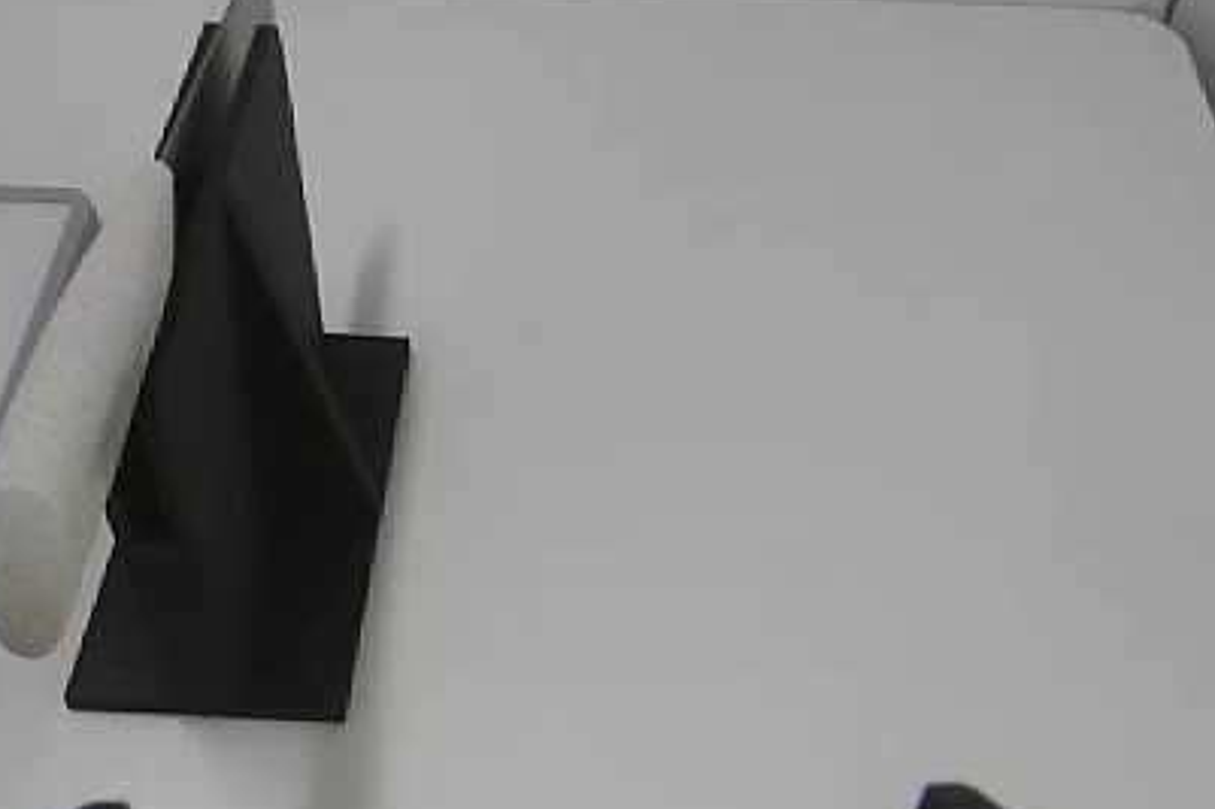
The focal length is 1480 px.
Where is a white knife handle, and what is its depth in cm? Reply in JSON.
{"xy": [40, 501], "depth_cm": 26.8}
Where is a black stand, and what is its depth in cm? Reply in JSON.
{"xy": [249, 492], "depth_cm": 41.0}
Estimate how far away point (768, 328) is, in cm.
52.2
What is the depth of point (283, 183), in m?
0.437
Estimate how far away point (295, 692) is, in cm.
41.8
